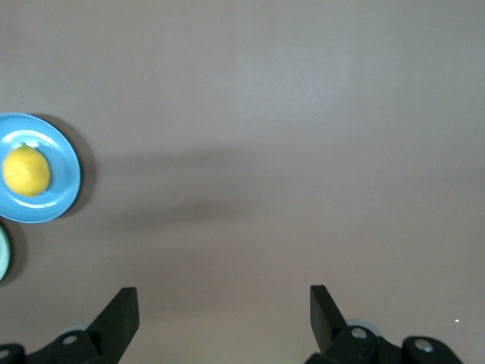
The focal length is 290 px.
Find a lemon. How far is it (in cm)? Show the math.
Location: (27, 171)
Endpoints: (10, 188), (42, 156)
Span in pixels = sqrt((42 - 10)^2 + (188 - 156)^2) = 45 px
Physical span: about 7.1 cm
Distance from the camera = focal length * physical span / span in pixels = 290 * 7.1 / 45 = 45.8 cm
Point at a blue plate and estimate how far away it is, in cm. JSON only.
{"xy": [64, 194], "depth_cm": 53.5}
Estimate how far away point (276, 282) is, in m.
0.593
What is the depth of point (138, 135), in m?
0.525
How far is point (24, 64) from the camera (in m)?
0.497
